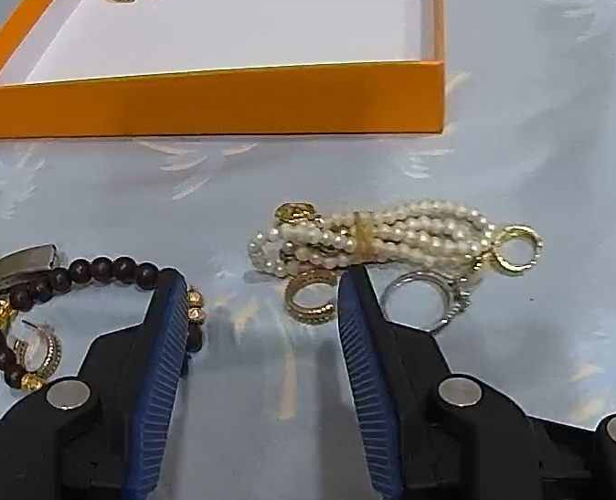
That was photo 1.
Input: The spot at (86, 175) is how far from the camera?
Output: Roughly 0.20 m
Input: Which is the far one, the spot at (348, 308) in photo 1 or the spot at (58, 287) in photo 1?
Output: The spot at (58, 287) in photo 1
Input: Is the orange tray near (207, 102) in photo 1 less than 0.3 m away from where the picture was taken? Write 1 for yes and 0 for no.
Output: 1
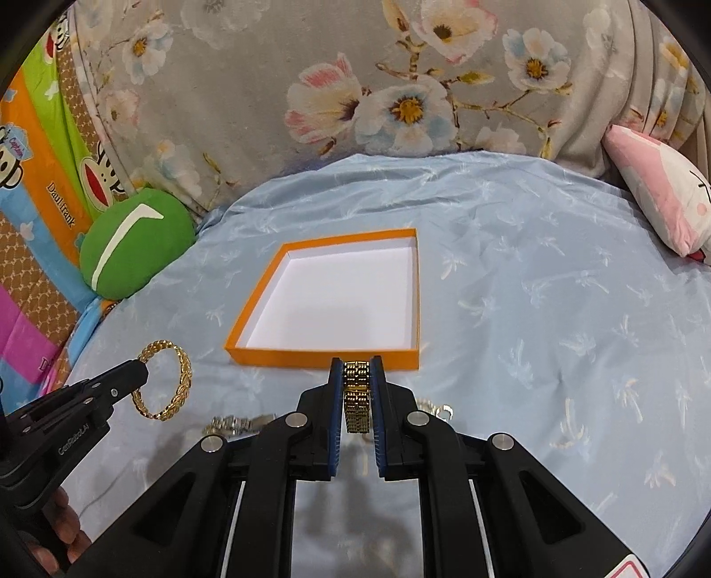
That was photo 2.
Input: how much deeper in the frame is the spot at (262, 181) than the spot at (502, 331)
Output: Roughly 0.36 m
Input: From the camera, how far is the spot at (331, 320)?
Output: Roughly 0.32 m
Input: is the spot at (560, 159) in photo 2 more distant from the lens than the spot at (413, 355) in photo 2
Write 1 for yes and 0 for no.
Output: 1
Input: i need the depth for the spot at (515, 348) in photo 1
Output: Roughly 0.14 m
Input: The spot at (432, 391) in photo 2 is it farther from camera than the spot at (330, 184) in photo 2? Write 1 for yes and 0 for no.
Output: 0
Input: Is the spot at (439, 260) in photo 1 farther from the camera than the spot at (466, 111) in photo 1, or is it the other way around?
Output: The spot at (466, 111) in photo 1
